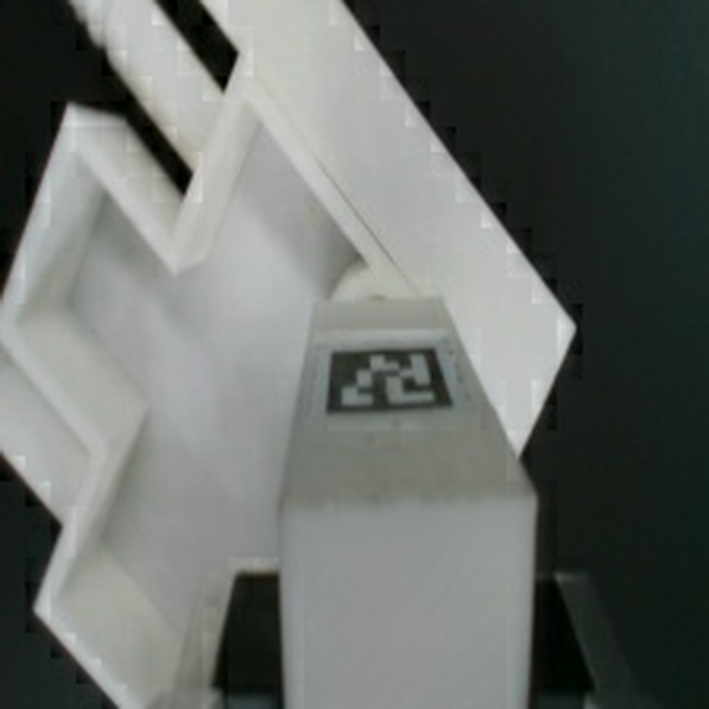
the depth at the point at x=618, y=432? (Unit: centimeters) 16.0 centimeters
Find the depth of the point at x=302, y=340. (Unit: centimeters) 15.8 centimeters
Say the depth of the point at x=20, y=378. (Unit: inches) 5.7 inches
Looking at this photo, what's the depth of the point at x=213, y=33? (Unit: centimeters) 14.8 centimeters
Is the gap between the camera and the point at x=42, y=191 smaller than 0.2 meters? yes
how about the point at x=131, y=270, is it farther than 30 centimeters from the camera no
